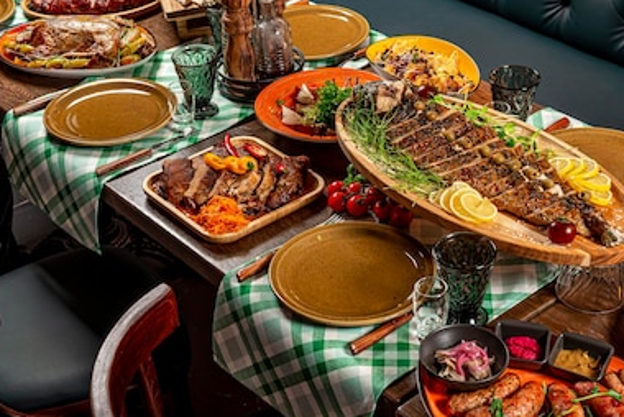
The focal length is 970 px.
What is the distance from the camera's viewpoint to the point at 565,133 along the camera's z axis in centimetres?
206

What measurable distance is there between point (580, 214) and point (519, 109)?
417mm

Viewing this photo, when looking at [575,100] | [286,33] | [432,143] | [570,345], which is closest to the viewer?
[570,345]

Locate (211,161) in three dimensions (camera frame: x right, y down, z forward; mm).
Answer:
(-201, -93, 1926)

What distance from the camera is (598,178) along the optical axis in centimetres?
178

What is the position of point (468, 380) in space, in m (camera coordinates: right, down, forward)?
(0.23, 0.26, 1.46)

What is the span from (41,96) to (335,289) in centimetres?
99

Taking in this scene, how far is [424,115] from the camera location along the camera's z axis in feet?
6.47

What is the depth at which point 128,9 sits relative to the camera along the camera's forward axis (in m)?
2.66

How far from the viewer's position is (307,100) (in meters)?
2.12

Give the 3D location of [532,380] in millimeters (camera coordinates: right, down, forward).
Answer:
(337, 262, 1493)

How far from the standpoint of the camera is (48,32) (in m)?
2.46

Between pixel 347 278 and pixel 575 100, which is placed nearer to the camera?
pixel 347 278

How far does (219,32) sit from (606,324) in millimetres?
1161

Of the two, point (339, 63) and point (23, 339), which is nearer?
point (23, 339)

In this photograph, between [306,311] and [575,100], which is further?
[575,100]

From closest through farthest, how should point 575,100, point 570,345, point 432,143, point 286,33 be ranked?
point 570,345 → point 432,143 → point 286,33 → point 575,100

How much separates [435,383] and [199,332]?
1.43 metres

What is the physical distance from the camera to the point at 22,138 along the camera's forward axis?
84.8 inches

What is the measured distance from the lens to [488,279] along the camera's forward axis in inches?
64.3

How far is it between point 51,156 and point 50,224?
3.96 feet

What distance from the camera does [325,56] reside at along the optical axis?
2390 mm

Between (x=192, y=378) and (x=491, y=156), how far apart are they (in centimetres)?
119
